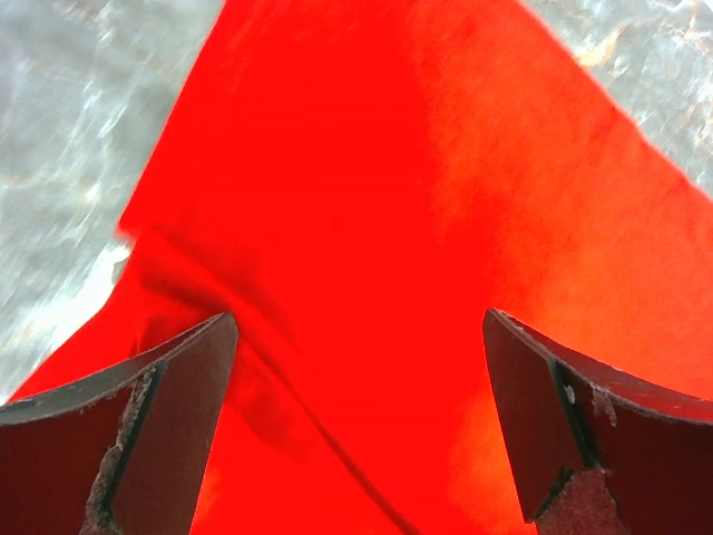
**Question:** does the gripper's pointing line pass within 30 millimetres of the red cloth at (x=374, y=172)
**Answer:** Yes

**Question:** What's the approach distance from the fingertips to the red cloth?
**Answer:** ~63 millimetres

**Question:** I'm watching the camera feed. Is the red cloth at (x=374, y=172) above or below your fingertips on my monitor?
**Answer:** Above

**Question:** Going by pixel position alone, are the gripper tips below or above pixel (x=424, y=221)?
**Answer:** Below

